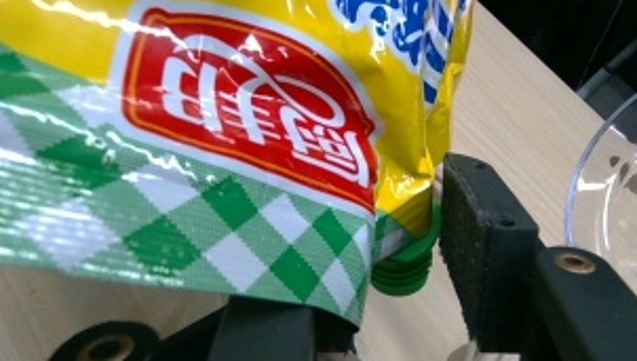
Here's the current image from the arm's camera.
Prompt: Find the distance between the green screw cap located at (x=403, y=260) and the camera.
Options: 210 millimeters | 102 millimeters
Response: 102 millimeters

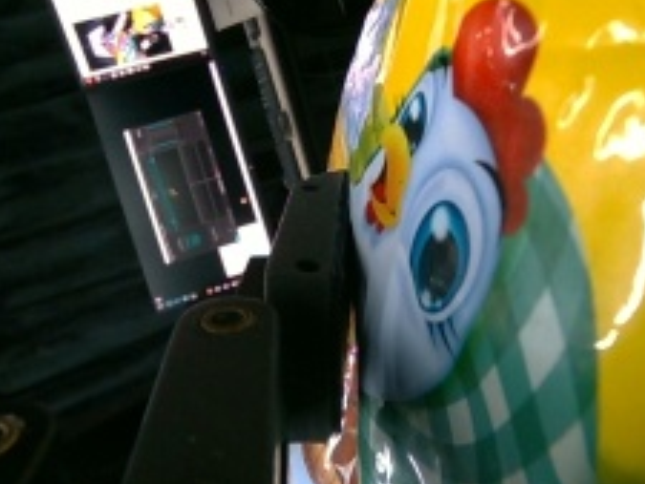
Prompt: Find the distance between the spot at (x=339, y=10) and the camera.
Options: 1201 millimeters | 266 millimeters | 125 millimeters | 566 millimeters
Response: 1201 millimeters

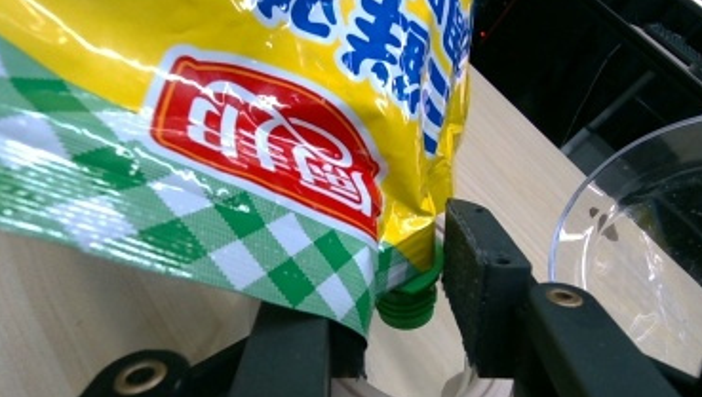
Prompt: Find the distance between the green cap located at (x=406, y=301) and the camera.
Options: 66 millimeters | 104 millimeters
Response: 104 millimeters

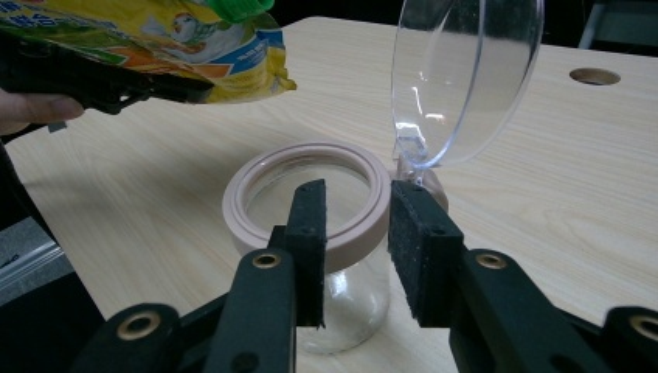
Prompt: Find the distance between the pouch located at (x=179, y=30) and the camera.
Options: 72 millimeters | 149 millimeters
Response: 149 millimeters

